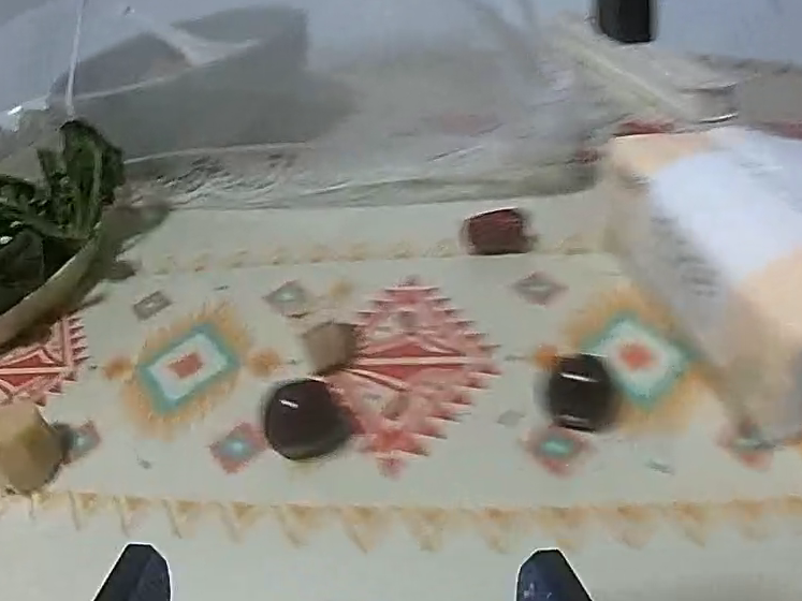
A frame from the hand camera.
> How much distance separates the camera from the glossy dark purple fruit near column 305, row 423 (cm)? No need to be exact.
22 cm
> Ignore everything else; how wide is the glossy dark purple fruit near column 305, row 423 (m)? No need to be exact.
0.03 m
